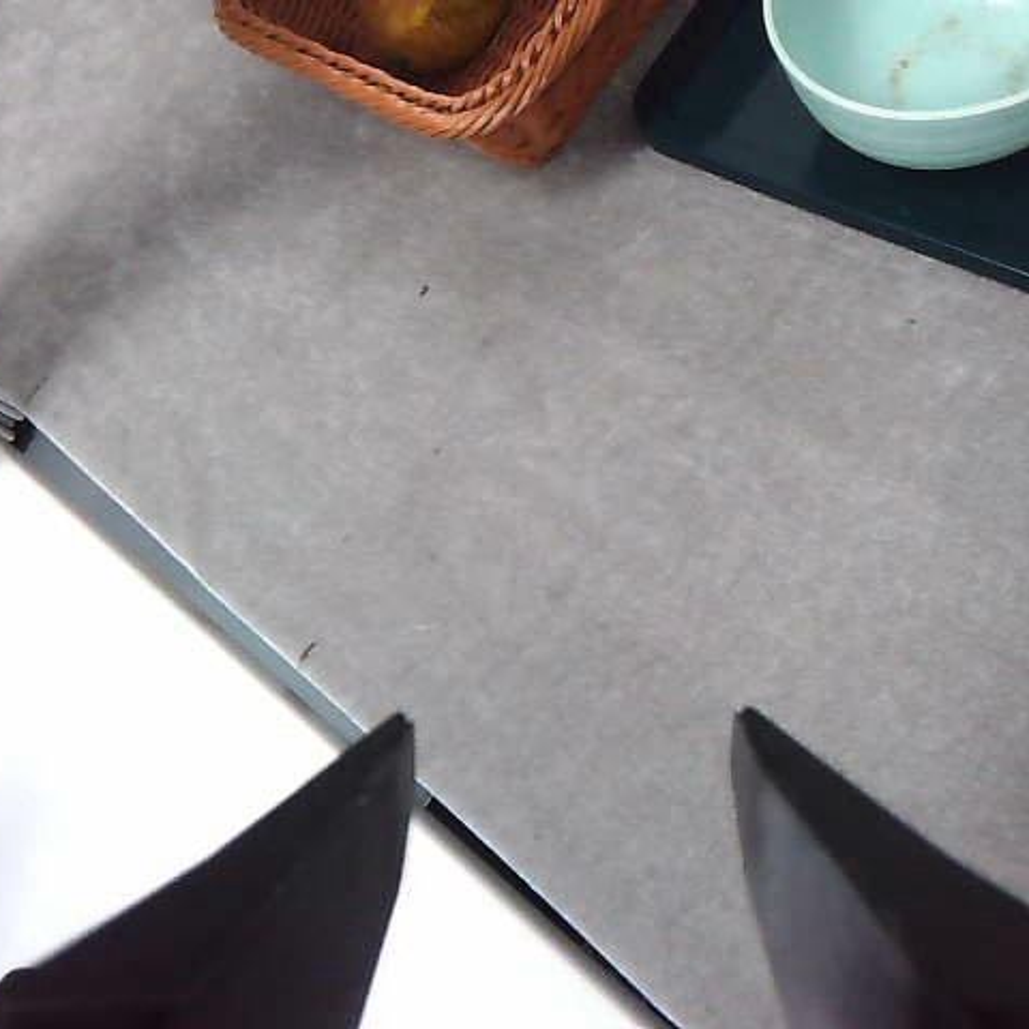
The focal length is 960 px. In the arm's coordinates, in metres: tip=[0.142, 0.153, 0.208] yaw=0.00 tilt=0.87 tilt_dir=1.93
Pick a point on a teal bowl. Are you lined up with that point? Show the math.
Teal bowl: at (925, 84)
Spot straight below the gripper: (818, 866)
Offset right in the image ≈ 0.068 m
Offset up in the image ≈ 0.268 m
Image right, in the arm's axes = (cos(yaw), sin(yaw)) = (cos(0.00), sin(0.00)) = (1.000, 0.000)
Image up, in the arm's axes = (-sin(yaw), cos(yaw)) = (0.000, 1.000)
Move = offset right · image right + offset up · image up = 0.068 · (1.000, 0.000) + 0.268 · (0.000, 1.000) = (0.068, 0.268) m
New position = tip + move = (0.142, 0.153) + (0.068, 0.268) = (0.210, 0.421) m
Distance to move = √(0.068² + 0.268²) = 0.276 m
Lined up (within 0.02 m)? 0.276 ≥ 0.02, so no
